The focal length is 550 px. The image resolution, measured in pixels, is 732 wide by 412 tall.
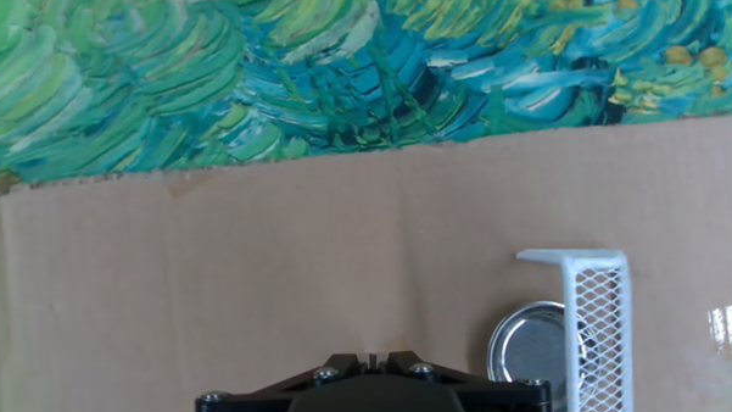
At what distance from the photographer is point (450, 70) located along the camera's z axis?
29.3cm

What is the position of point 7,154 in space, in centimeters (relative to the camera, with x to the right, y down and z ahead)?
(-17.5, -2.5, 27.4)

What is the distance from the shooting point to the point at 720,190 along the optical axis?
0.964ft

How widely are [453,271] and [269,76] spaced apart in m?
0.14

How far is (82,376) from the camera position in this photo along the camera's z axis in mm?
264

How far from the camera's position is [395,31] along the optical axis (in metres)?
0.29

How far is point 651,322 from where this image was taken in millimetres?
285

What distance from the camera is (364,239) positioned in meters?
0.28

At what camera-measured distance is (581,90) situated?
0.30 metres

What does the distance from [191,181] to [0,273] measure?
99 millimetres

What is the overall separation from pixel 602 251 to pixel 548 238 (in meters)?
0.03

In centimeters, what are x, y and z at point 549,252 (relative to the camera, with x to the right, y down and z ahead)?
(9.2, 2.3, 27.3)

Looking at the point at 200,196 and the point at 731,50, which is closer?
the point at 200,196

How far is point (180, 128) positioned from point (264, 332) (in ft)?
0.36

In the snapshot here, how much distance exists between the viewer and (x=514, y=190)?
0.29 m

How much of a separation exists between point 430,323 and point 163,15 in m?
0.21

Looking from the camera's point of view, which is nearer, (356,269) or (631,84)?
(356,269)

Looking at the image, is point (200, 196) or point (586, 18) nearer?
point (200, 196)

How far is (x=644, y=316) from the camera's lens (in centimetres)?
28.5

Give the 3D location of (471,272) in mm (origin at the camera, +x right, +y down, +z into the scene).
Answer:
(55, 34, 282)

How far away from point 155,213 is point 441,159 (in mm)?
146
